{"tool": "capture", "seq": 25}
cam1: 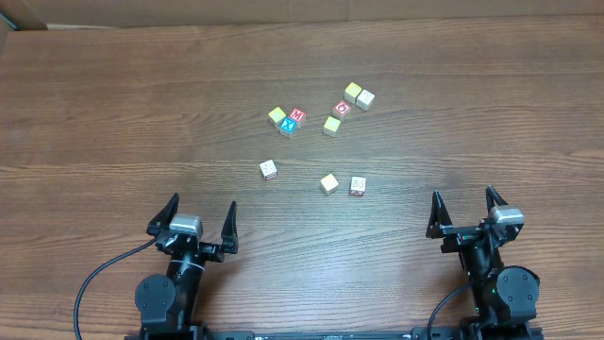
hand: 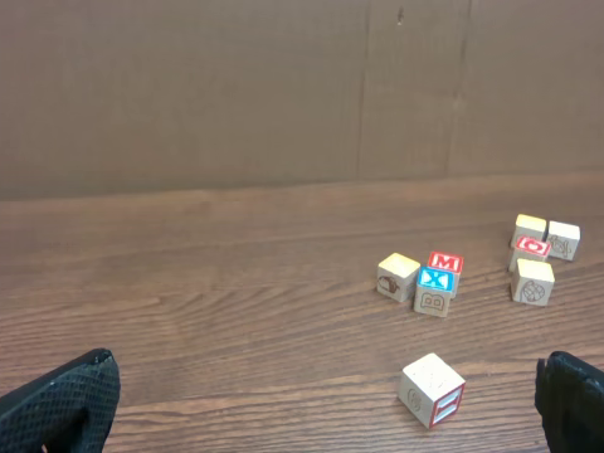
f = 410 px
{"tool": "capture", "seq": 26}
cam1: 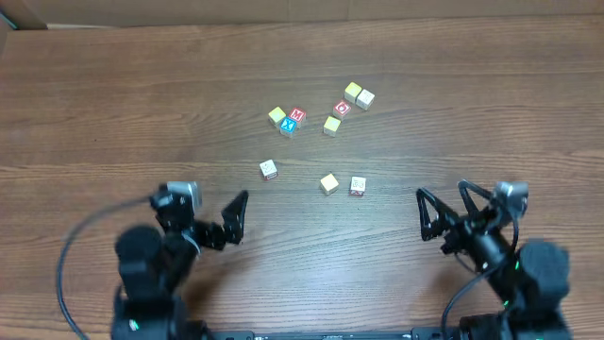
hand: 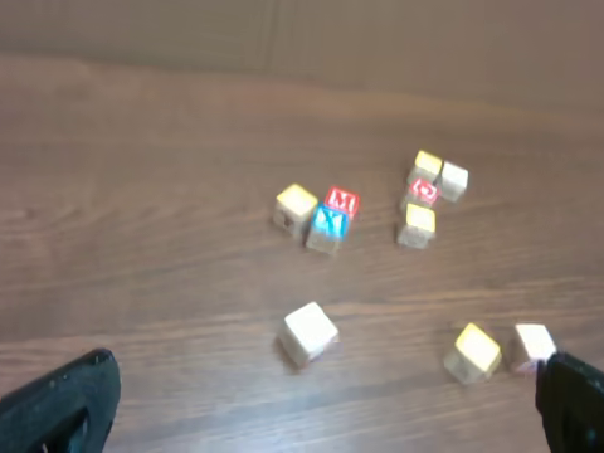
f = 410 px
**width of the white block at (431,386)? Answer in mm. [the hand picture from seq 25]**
47 millimetres

